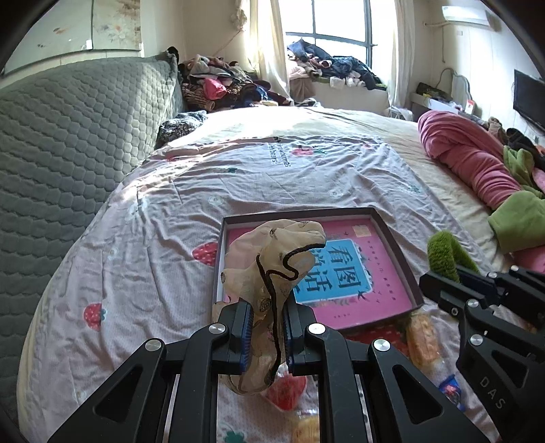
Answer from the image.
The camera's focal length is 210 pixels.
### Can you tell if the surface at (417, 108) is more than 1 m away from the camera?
Yep

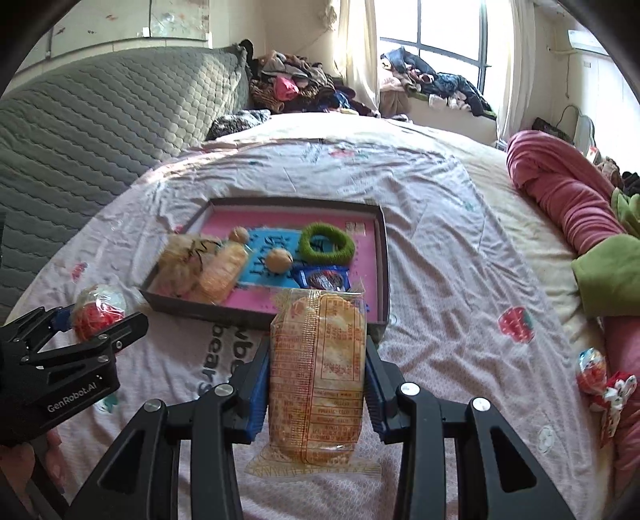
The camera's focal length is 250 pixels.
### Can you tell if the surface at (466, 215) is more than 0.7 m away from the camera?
Nope

